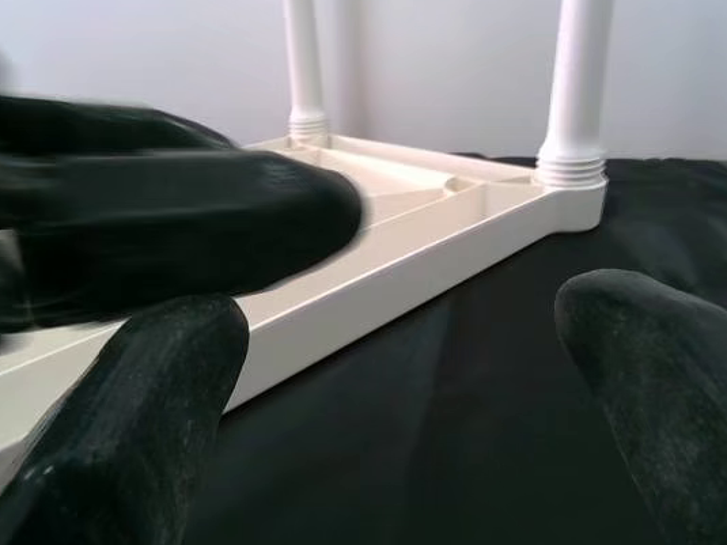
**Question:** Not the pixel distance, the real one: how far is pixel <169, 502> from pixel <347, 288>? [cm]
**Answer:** 21 centimetres

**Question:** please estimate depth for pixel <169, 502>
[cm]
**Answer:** 7 centimetres

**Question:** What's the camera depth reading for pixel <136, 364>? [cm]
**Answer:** 7 centimetres

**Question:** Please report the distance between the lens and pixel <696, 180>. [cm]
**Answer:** 49 centimetres

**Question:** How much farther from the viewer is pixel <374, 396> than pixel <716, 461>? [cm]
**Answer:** 19 centimetres

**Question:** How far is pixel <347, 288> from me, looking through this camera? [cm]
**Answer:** 28 centimetres

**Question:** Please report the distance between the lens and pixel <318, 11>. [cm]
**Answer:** 58 centimetres

